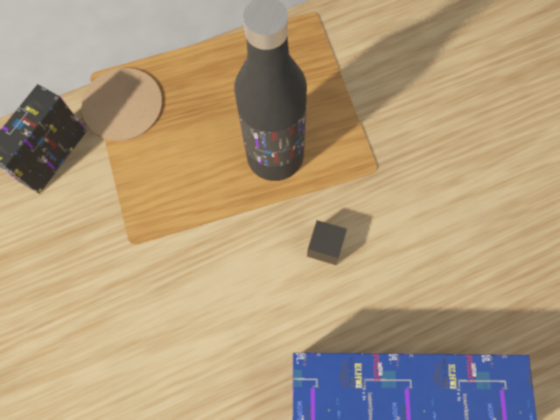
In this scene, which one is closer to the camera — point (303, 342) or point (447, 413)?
point (447, 413)

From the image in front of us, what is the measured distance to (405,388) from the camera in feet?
1.54

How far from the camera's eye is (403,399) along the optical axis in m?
0.47

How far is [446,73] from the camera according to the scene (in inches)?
25.18

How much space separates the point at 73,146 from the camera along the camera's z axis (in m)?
0.62

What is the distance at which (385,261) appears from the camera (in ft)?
1.89

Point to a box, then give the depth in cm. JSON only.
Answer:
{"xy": [38, 138], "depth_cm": 55.6}

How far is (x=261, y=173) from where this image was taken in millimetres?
590

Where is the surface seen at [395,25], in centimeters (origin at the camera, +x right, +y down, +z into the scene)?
(13.1, -20.7, 66.0)

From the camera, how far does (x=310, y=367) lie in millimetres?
477

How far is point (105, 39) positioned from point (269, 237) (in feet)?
2.27

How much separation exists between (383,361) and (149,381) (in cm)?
22.0

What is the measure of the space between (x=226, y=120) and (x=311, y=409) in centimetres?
31.0

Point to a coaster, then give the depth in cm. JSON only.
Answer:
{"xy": [122, 104], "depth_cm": 62.8}

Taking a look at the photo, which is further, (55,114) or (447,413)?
(55,114)

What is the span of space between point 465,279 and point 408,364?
0.13 m

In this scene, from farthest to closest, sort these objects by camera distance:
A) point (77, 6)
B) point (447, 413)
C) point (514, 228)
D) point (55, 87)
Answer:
point (55, 87), point (77, 6), point (514, 228), point (447, 413)

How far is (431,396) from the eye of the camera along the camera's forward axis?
1.536ft

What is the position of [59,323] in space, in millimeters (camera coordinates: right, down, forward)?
(-212, 109, 563)
